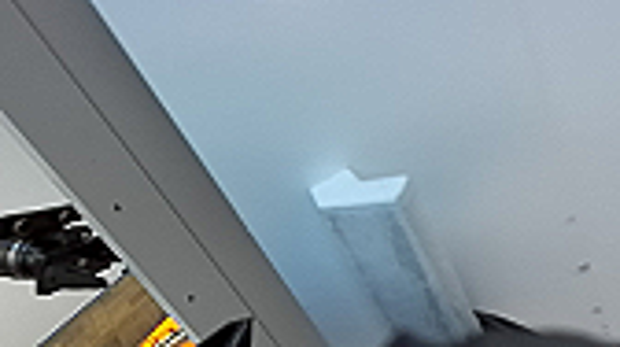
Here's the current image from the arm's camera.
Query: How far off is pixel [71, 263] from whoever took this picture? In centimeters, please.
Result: Somewhere near 37.5 cm.
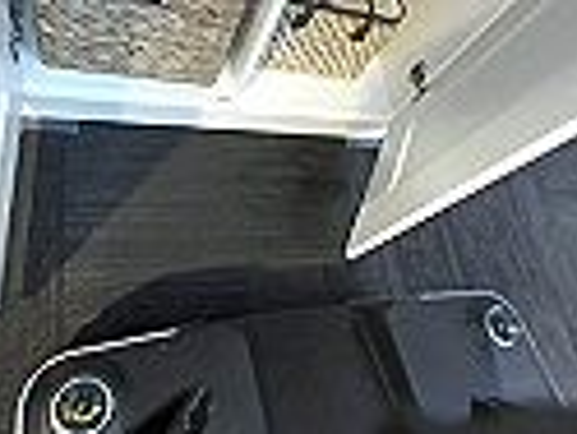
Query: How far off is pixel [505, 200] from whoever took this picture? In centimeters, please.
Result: Somewhere near 114.7 cm.
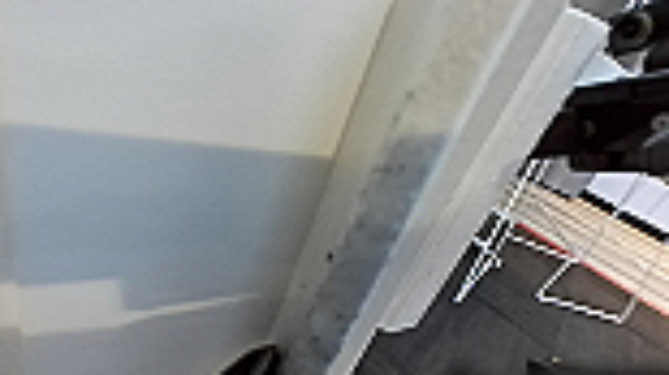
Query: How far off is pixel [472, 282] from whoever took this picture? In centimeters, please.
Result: Somewhere near 182.5 cm.
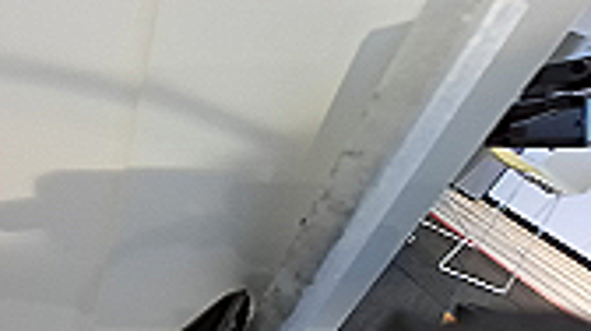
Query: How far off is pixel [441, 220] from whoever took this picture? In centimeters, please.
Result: Somewhere near 265.8 cm.
